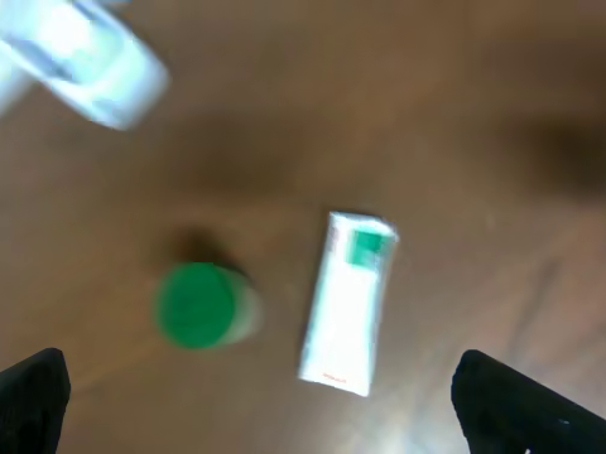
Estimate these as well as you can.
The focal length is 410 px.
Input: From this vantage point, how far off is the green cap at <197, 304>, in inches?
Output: Estimated at 11.9 inches.
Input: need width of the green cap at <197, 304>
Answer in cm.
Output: Somewhere near 5.8 centimeters.
